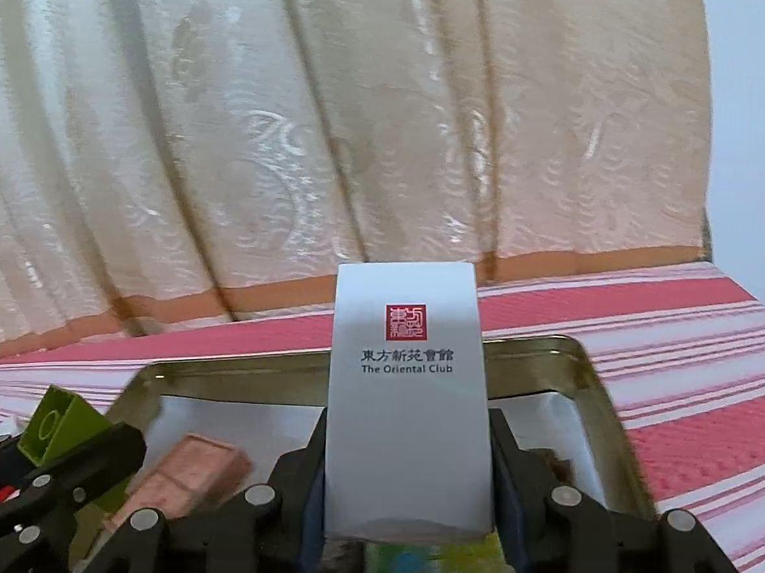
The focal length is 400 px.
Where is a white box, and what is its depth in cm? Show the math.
Position in the image: (406, 424)
Edges: (327, 403), (486, 403)
Size in the image = 486 - 327 = 159 px
True size: about 4.0 cm
Distance from the camera = focal length * true size / size in the image = 400 * 4.0 / 159 = 10.1 cm
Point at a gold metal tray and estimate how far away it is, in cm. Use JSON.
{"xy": [554, 362], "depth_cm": 21.4}
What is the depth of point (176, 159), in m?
0.30
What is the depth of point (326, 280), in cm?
36.7
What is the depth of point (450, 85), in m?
0.27
